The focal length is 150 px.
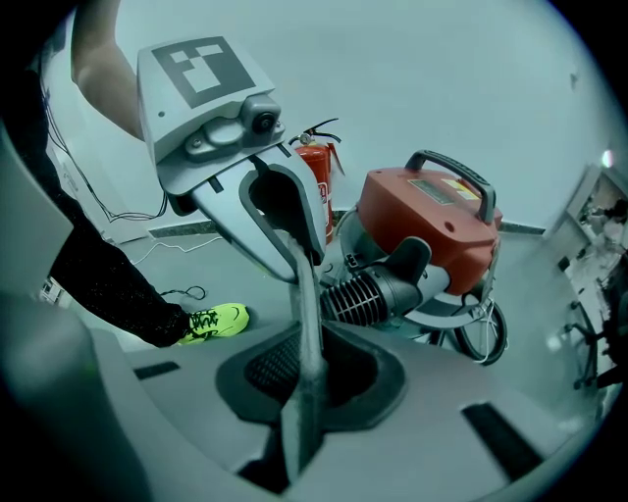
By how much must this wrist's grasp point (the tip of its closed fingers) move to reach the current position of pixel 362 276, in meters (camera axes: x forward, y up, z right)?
(0.037, 0.024, 0.056)

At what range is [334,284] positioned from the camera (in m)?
0.482

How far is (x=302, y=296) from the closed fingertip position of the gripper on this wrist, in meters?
0.017

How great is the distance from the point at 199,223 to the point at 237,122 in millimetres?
951

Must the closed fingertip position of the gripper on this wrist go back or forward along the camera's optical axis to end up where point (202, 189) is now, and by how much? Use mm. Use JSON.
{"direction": "back", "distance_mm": 30}

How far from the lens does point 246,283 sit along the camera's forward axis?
57.9 cm

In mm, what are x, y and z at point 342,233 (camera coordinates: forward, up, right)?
(267, 28, 54)

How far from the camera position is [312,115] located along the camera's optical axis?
0.395 m

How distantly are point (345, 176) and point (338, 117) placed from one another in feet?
0.755

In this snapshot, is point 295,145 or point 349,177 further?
point 349,177

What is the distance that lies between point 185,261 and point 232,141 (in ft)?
2.978

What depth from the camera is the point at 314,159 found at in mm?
408

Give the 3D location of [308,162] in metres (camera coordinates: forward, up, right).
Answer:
(0.414, 0.267, -0.016)

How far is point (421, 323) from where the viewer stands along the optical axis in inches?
6.15

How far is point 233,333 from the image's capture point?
0.430m

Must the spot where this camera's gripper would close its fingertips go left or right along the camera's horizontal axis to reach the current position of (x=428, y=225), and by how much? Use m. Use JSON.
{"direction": "right", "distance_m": 0.110}

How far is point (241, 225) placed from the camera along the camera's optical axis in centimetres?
9.1

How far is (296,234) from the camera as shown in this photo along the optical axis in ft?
0.457

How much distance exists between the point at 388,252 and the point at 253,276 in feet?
1.877

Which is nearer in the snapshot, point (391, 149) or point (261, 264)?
point (261, 264)

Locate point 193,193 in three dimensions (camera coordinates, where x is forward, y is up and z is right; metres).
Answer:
(0.074, 0.035, -0.075)

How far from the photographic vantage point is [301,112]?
1.275 feet

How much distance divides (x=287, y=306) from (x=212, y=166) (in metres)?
0.507

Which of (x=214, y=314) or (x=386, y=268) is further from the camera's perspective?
(x=214, y=314)

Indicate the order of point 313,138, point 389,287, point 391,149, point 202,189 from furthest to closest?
point 391,149
point 313,138
point 389,287
point 202,189

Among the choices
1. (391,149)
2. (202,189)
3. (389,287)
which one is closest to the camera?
(202,189)

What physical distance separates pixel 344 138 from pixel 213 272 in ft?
2.621
